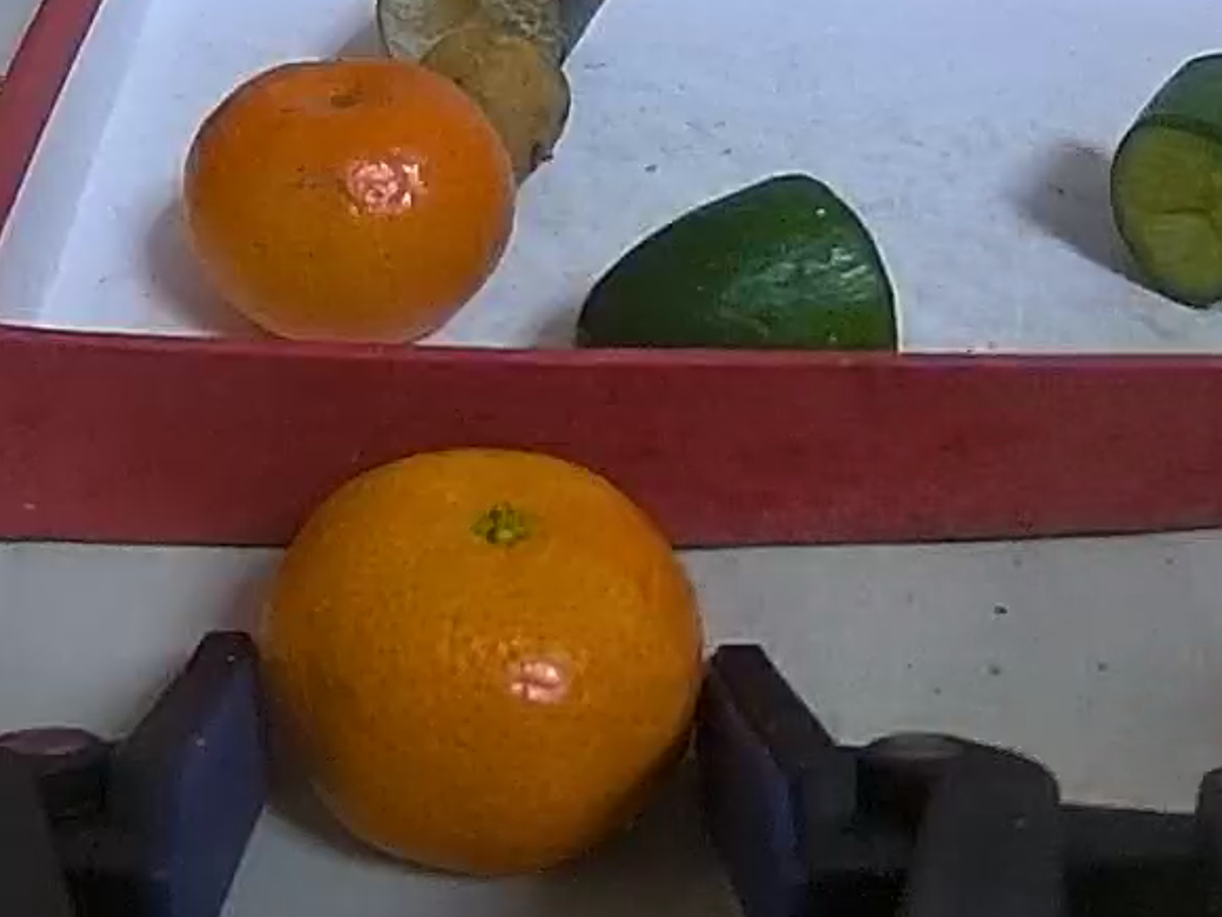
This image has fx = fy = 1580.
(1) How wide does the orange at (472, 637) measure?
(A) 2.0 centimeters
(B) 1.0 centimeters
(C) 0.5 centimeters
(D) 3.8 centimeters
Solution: D
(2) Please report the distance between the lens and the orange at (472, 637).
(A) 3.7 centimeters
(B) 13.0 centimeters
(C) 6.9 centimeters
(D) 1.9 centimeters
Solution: B
